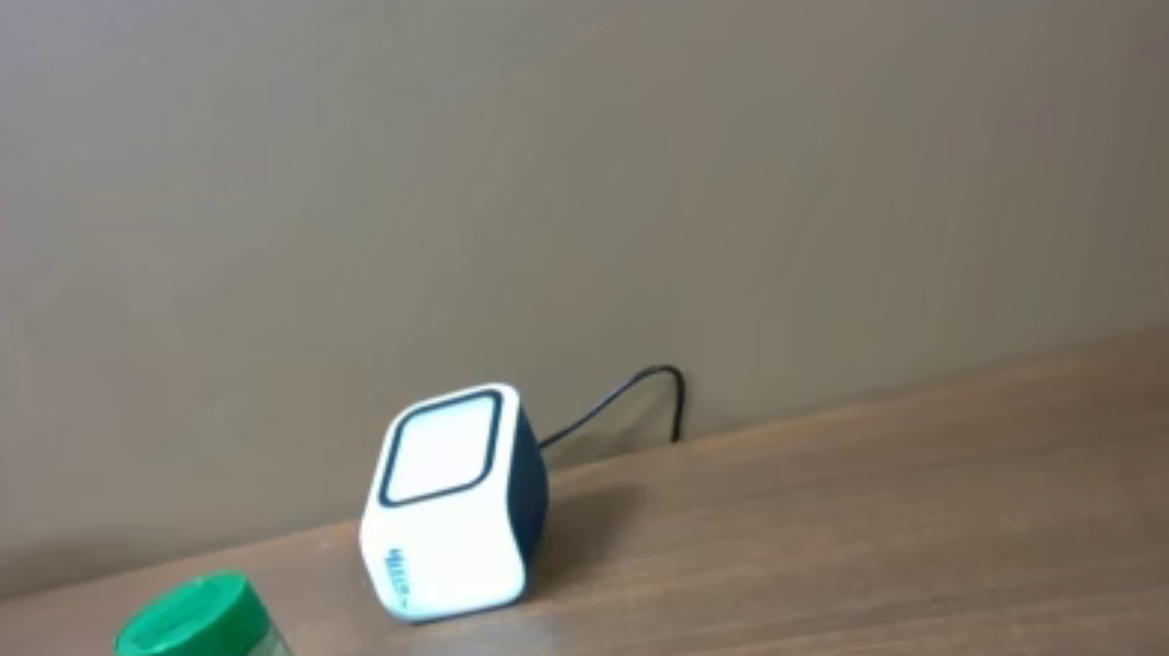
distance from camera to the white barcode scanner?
Looks like 0.523 m.
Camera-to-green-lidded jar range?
Around 0.425 m.
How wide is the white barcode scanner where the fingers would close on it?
0.109 m wide.
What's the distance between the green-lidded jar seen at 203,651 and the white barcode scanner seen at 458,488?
approx 0.154 m
